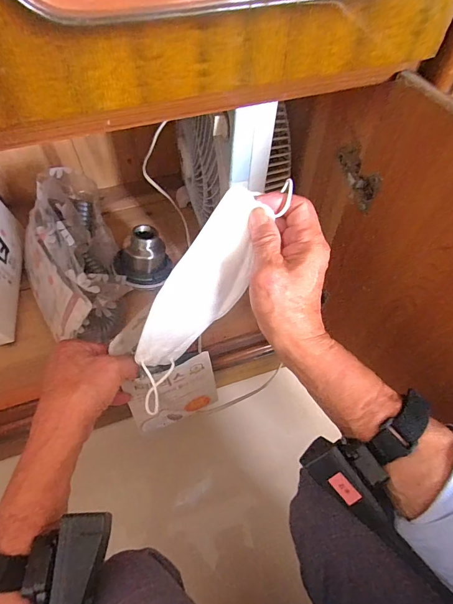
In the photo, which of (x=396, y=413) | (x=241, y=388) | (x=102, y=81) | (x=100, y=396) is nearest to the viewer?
(x=102, y=81)

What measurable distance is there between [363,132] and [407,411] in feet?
0.890

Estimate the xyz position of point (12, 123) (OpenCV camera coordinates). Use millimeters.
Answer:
(-132, -110, 224)

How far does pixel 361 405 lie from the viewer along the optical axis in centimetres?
28.8

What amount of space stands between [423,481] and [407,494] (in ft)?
0.052

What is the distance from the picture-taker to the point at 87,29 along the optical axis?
0.200 metres

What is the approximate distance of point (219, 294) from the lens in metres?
0.347

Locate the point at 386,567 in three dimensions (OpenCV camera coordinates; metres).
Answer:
(0.126, 0.208, 0.285)

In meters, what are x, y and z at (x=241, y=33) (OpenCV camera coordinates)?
(0.009, -0.165, 0.225)

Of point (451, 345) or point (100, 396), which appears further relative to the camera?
point (451, 345)

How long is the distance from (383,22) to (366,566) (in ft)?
1.332

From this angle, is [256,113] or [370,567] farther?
[256,113]

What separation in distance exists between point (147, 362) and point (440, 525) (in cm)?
27.8

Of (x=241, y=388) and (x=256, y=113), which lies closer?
(x=256, y=113)

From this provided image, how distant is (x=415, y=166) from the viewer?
0.317 metres

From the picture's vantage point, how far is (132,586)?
272mm

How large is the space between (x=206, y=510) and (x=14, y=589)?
794 millimetres

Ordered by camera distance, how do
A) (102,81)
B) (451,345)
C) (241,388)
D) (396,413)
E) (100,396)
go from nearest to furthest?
1. (102,81)
2. (396,413)
3. (100,396)
4. (451,345)
5. (241,388)

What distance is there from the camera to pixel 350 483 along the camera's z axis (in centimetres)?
27.5

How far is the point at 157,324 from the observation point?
0.347 meters

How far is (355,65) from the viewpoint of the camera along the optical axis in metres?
0.272

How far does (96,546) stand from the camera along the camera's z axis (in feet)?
0.837

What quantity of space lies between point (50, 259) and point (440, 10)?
51.7cm
